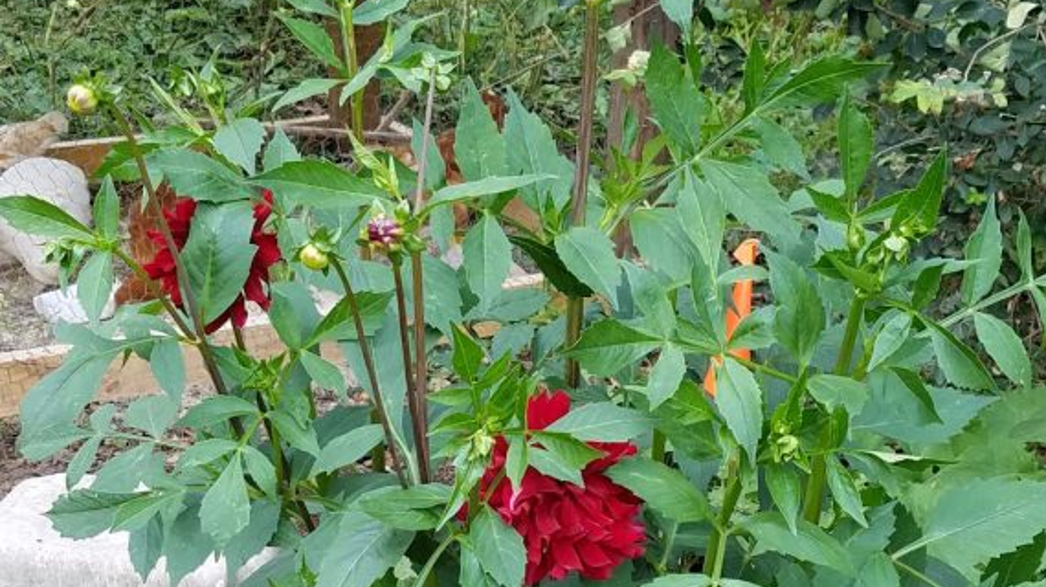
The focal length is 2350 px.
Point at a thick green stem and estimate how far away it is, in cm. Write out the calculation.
Location: (841, 371)
Endpoints: (808, 521), (859, 296)
Size in the image = √((859 − 808)² + (521 − 296)²) = 231 px
True size ≈ 15.5 cm
Depth = focal length × true size ÷ size in the image = 2350 × 15.5 ÷ 231 = 157.7 cm
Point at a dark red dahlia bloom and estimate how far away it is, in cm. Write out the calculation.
Location: (567, 507)
Endpoints: (527, 406), (612, 573)
Size in the image = √((612 − 527)² + (573 − 406)²) = 187 px
True size ≈ 12.4 cm
Depth = focal length × true size ÷ size in the image = 2350 × 12.4 ÷ 187 = 155.8 cm
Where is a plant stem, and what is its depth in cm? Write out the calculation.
Location: (419, 299)
Endpoints: (422, 479), (433, 72)
Size in the image = √((433 − 422)² + (479 − 72)²) = 407 px
True size ≈ 27.6 cm
Depth = focal length × true size ÷ size in the image = 2350 × 27.6 ÷ 407 = 159.4 cm
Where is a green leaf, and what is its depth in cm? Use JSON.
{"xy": [990, 518], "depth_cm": 152.4}
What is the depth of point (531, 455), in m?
1.497
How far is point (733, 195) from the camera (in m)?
1.536
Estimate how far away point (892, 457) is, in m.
1.530
